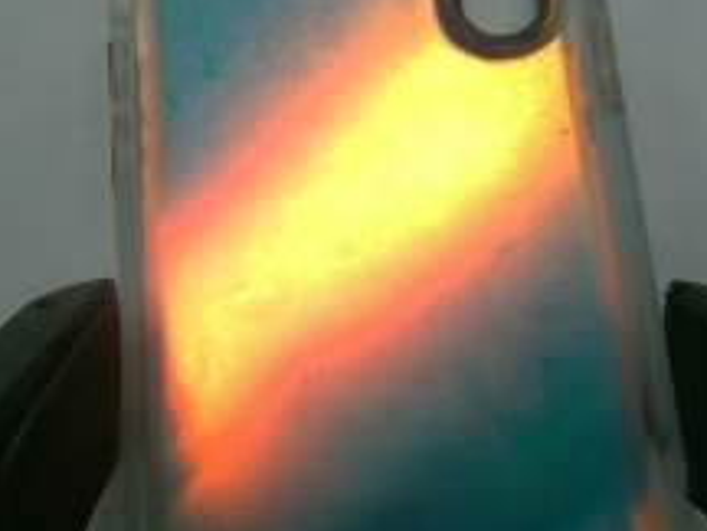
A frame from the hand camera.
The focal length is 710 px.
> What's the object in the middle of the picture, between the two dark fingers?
It looks like a phone case with a shiny yellow, orange and teal back.
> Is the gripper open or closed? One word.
Open
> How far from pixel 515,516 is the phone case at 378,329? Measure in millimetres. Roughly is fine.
around 28 mm
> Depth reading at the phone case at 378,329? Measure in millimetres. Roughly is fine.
around 88 mm
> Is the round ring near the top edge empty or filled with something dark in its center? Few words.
Pale center, nothing dark in it
